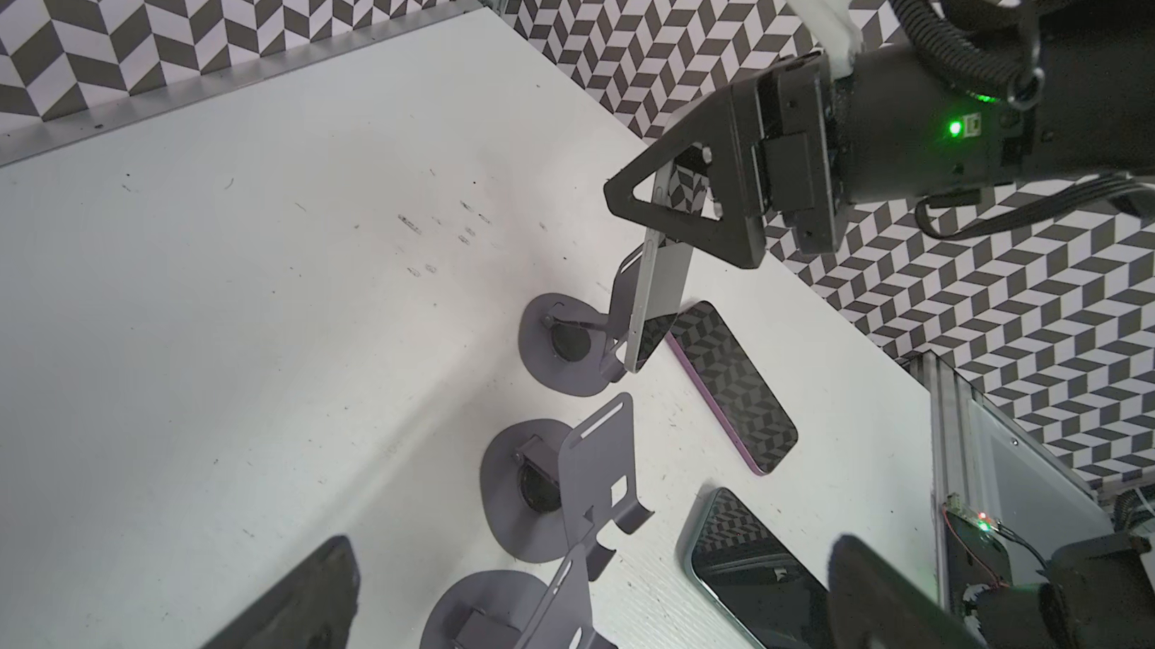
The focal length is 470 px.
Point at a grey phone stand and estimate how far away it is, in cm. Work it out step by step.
Pixel: (543, 453)
Edge pixels: (484, 508), (635, 481)
Size in the image = √((635 - 484)² + (508 - 481)²) = 153 px
Physical size ≈ 9.5 cm
Depth = focal length · physical size / size in the image = 470 · 9.5 / 153 = 29.2 cm
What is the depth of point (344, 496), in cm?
26.1
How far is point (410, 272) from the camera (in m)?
0.35
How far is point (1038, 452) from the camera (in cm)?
60.9
